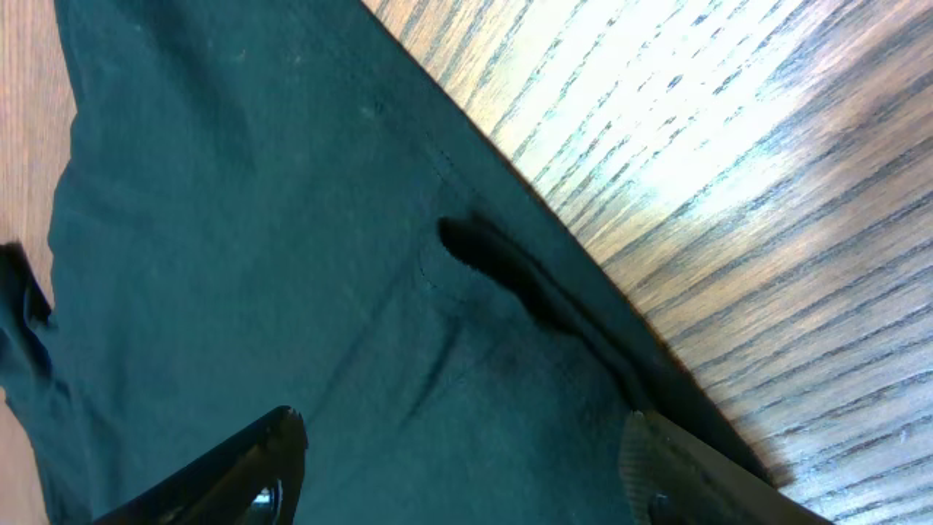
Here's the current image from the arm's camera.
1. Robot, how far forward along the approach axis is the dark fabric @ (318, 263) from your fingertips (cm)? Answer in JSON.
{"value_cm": 9.5}
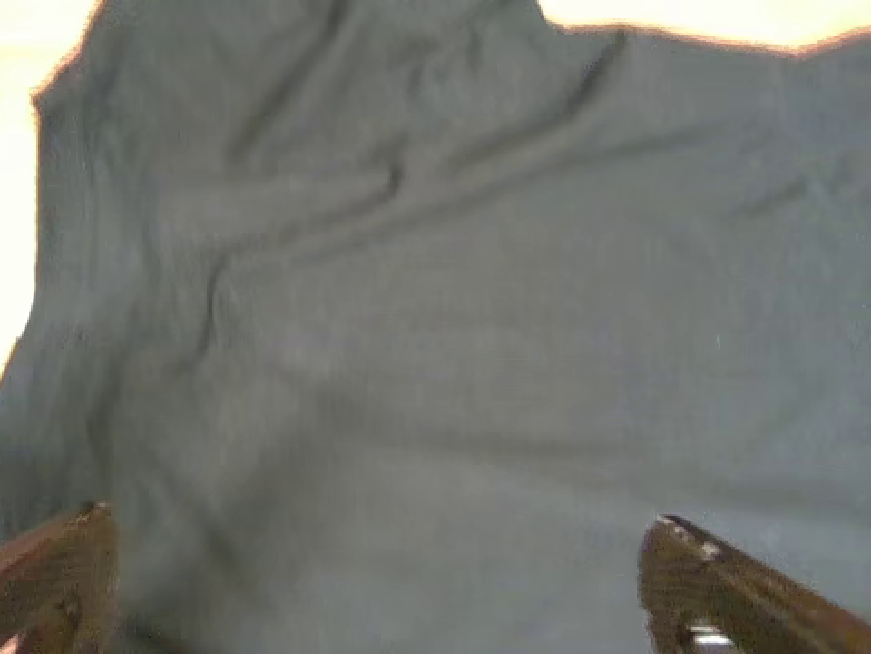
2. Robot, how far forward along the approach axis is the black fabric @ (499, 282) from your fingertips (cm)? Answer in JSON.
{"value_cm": 24.7}
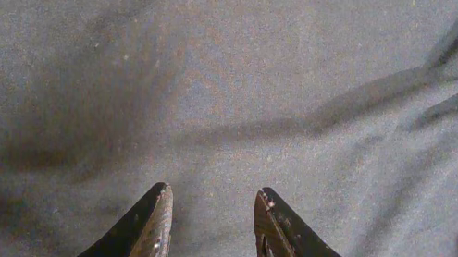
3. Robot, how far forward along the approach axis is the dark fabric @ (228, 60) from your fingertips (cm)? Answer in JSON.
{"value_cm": 8.8}
